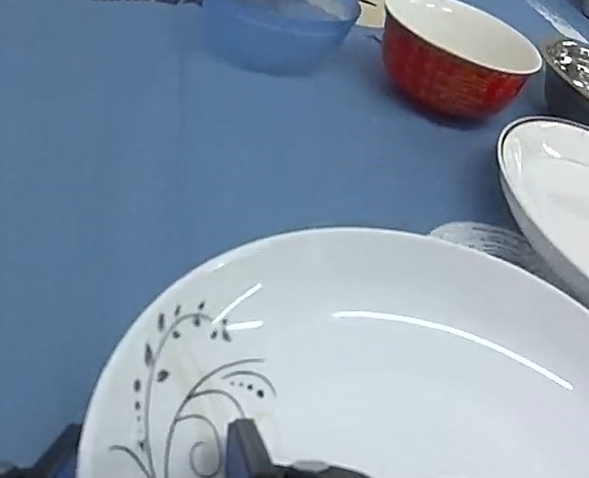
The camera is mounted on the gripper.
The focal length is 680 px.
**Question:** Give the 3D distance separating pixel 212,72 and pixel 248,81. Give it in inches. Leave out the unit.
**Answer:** 0.8

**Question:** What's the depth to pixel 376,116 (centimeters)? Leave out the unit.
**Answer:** 40.0

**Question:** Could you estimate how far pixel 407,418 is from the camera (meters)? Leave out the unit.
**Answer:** 0.191

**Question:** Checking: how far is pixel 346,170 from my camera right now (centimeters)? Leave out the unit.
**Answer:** 34.6

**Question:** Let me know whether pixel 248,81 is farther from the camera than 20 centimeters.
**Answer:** yep

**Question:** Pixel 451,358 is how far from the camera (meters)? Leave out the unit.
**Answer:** 0.201

